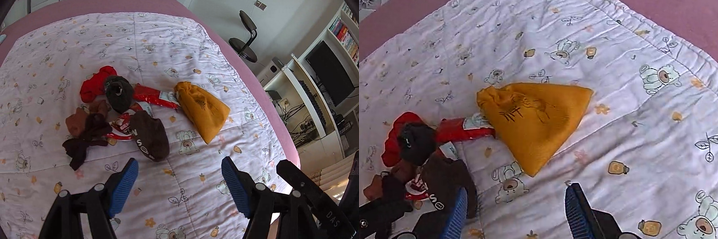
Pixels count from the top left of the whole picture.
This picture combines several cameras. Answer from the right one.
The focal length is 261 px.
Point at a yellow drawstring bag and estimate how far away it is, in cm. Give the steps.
Pixel: (537, 116)
Edges: (499, 138), (570, 85)
Size in the image = sqrt((570 - 499)**2 + (138 - 85)**2) = 89 px
True size ~ 10.9 cm
Distance = focal length * true size / size in the image = 261 * 10.9 / 89 = 32.0 cm
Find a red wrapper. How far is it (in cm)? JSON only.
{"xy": [459, 133], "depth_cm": 36.9}
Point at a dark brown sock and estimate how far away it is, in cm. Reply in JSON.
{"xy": [448, 178], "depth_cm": 31.7}
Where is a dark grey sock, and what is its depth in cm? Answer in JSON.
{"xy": [416, 143], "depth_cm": 36.0}
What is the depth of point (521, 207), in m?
0.28
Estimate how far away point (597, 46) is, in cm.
36.5
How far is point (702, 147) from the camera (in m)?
0.21
